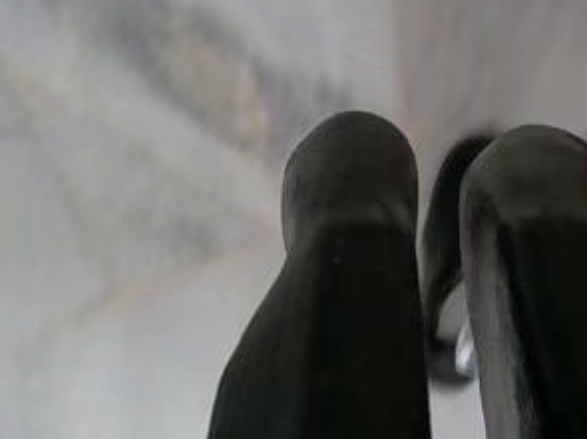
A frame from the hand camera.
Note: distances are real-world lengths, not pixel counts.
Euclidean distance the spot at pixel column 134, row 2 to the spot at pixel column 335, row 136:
58.6 centimeters
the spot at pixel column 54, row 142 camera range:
66.9 centimeters
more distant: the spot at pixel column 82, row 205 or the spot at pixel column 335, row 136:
the spot at pixel column 82, row 205
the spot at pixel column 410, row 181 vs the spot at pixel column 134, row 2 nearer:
the spot at pixel column 410, row 181
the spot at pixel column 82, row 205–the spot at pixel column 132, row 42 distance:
13.6 centimeters
